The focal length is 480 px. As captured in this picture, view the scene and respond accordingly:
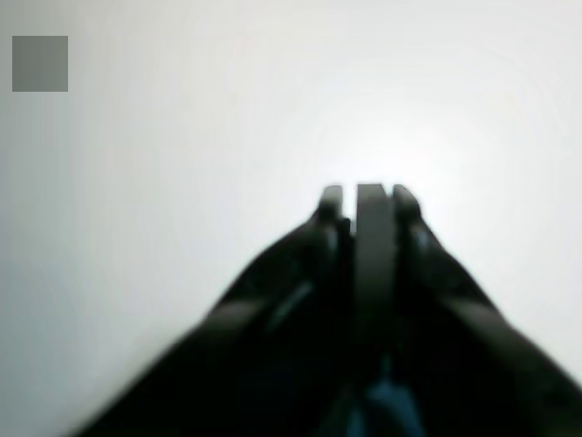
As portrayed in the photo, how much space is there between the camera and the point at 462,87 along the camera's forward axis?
257 mm

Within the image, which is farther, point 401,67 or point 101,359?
point 401,67

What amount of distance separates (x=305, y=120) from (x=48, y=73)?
118mm

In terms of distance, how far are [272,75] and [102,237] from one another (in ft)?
0.366

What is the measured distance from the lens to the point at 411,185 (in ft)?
0.768

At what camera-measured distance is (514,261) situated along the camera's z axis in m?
0.226

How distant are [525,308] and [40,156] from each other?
0.233m

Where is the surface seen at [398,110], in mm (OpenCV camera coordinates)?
(57, -57, 248)

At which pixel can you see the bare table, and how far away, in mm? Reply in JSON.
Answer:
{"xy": [574, 99], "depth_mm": 262}

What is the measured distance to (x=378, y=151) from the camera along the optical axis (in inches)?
9.40

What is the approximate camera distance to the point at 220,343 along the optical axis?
7.0 centimetres

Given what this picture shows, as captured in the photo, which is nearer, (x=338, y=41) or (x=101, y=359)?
(x=101, y=359)

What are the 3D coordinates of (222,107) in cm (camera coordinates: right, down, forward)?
(-3.2, -5.3, 23.8)

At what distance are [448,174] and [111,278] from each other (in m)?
0.166

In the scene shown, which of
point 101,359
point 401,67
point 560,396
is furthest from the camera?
point 401,67

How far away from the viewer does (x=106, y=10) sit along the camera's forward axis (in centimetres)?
24.8

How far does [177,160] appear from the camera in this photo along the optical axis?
0.228 metres

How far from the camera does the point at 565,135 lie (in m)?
0.253
